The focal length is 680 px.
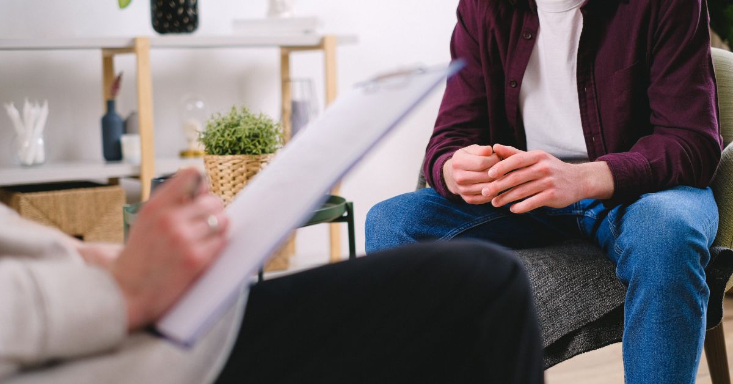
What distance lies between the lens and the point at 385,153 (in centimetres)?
285

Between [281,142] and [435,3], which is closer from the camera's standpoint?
[281,142]

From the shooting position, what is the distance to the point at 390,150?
2.86m

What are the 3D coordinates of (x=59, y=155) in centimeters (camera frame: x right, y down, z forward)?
(-103, -12, 229)

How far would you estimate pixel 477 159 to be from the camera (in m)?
1.17

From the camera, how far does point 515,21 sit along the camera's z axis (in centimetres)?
139

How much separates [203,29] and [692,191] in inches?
71.5

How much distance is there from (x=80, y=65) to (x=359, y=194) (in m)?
1.16

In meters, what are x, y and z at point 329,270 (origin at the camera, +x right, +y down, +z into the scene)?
(-0.03, 0.07, 0.59)

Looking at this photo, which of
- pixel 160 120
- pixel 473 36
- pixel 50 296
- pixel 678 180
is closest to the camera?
pixel 50 296

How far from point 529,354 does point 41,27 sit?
215cm

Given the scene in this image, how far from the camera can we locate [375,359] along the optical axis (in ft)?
1.85

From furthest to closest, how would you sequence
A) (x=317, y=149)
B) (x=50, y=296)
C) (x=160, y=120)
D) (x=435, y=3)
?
(x=435, y=3) → (x=160, y=120) → (x=317, y=149) → (x=50, y=296)

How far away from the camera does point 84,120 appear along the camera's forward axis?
2316 mm

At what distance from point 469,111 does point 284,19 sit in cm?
107

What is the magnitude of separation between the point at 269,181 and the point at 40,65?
6.65 feet

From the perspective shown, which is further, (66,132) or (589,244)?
(66,132)

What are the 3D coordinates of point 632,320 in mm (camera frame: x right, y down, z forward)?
(380, 184, 976)

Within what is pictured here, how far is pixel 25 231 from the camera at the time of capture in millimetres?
522

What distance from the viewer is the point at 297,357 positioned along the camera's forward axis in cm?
55

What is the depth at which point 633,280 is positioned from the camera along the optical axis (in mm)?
991

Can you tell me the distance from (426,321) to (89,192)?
1.68 metres
